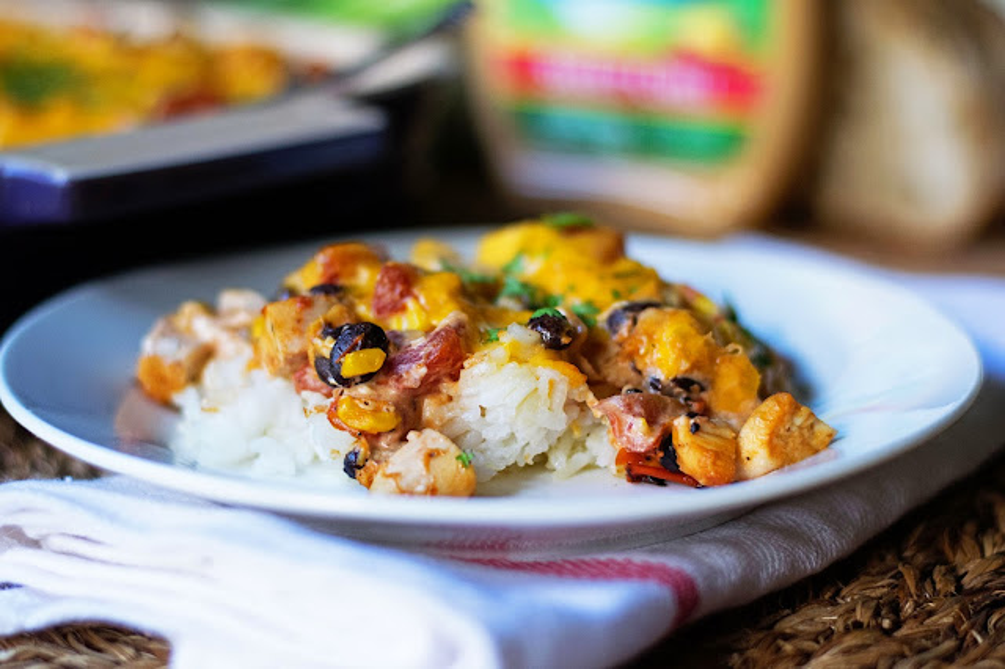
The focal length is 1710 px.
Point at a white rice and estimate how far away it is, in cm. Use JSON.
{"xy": [470, 416], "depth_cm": 41.7}
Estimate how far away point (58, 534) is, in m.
0.408
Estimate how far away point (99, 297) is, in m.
0.524
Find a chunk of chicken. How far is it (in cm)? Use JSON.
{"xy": [426, 468], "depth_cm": 39.3}
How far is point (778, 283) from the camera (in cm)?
55.9
